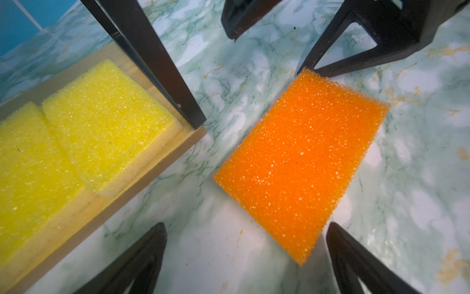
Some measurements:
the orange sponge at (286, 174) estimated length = 11 cm
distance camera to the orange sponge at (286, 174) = 10 cm
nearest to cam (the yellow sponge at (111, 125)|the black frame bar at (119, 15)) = the black frame bar
